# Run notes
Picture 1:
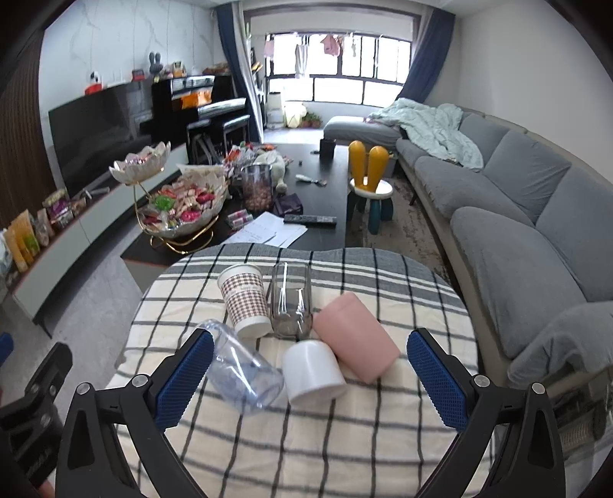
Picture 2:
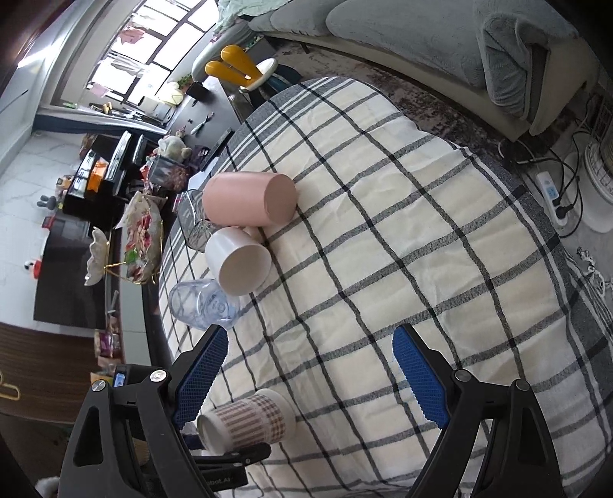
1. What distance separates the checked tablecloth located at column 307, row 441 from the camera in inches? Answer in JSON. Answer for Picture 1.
{"answer_in": 8.6}
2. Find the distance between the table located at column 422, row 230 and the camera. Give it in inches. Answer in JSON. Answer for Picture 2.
{"answer_in": 7.4}
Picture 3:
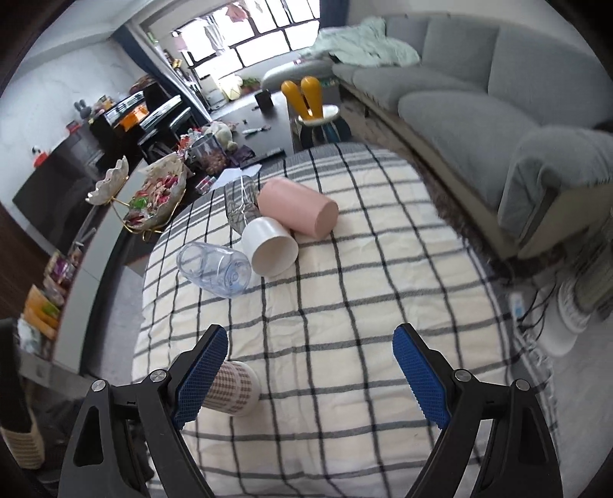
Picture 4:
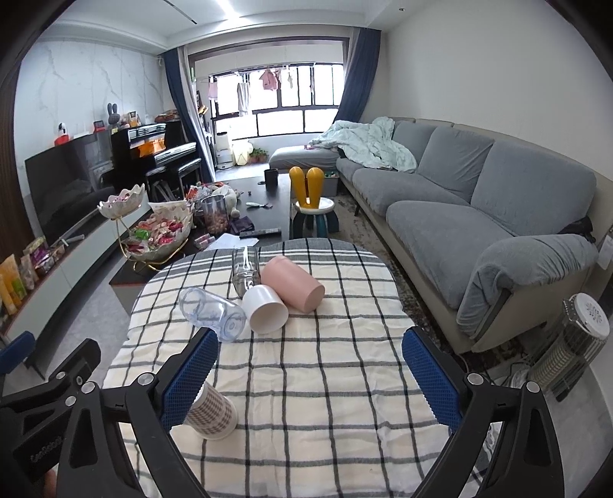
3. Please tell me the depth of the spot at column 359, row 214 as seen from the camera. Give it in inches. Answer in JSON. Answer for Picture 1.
{"answer_in": 58.9}
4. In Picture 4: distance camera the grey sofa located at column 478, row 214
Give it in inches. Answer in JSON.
{"answer_in": 40.1}
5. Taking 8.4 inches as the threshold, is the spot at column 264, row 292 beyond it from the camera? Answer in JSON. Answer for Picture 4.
{"answer": true}
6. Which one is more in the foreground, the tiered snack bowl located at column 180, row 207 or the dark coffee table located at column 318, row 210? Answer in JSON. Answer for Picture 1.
{"answer": "tiered snack bowl"}
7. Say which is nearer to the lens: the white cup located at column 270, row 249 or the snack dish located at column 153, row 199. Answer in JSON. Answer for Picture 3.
{"answer": "white cup"}
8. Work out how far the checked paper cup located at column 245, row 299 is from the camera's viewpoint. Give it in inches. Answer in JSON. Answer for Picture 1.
{"answer_in": 12.0}
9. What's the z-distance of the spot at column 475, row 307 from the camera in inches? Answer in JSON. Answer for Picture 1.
{"answer_in": 27.3}
